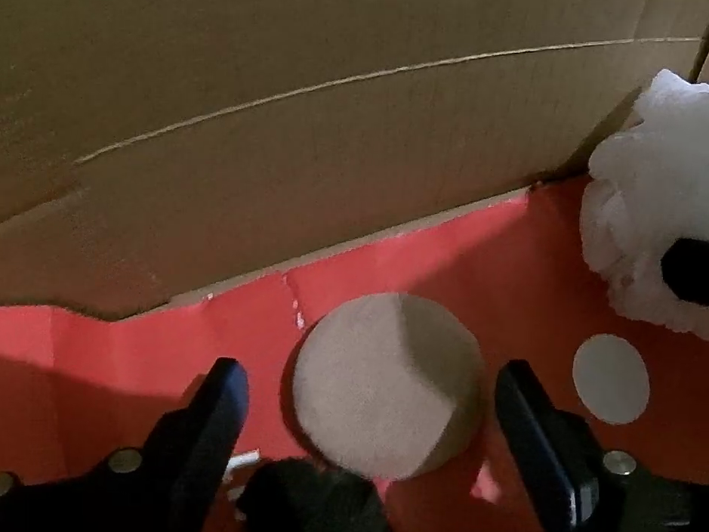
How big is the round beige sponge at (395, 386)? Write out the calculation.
Physical size ≈ 5.3 cm
Opposite edges: (293, 386), (481, 386)
Size in pixels = 481 - 293 = 188 px
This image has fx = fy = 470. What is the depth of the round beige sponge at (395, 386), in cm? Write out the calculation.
Depth = focal length × physical size / size in pixels = 470 × 5.3 / 188 = 13.2 cm
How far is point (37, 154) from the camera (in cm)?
8.0
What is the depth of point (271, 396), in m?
0.131
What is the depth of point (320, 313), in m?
0.144
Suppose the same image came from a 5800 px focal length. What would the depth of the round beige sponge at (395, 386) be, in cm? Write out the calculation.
Depth = focal length × physical size / size in pixels = 5800 × 5.3 / 188 = 163.5 cm
